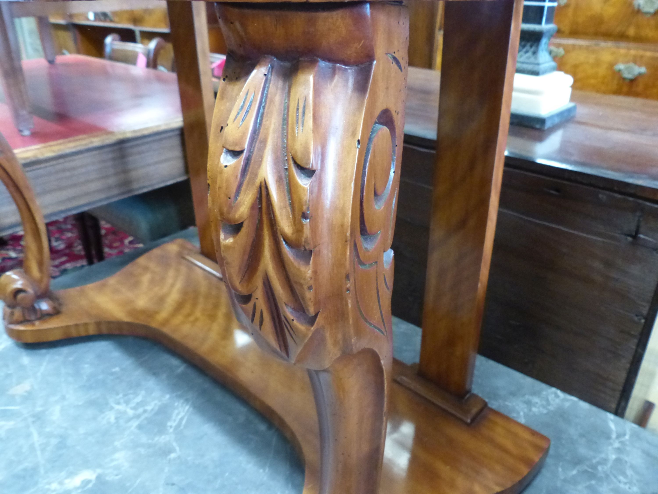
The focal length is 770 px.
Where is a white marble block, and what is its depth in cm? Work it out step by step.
Location: (541, 93)
Endpoints: (512, 99), (570, 86)
Span in the image = √((570 - 512)² + (99 - 86)²) = 59 px
Actual span ≈ 14.2 cm
Distance = focal length × actual span / span in the image = 770 × 14.2 / 59 = 185.3 cm
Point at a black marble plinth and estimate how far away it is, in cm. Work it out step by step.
Location: (544, 118)
Endpoints: (509, 123), (575, 112)
Span in the image = √((575 - 509)² + (123 - 112)²) = 67 px
Actual span ≈ 15.8 cm
Distance = focal length × actual span / span in the image = 770 × 15.8 / 67 = 181.6 cm
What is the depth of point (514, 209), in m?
1.662
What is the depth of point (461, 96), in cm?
141.1
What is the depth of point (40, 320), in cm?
182.8
